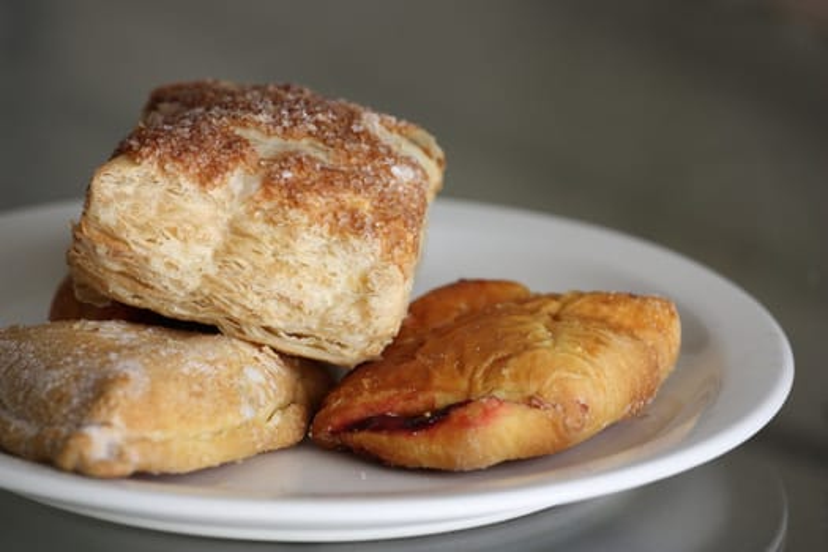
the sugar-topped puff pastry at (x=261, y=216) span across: 0.07 metres
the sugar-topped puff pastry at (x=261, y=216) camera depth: 0.42 metres
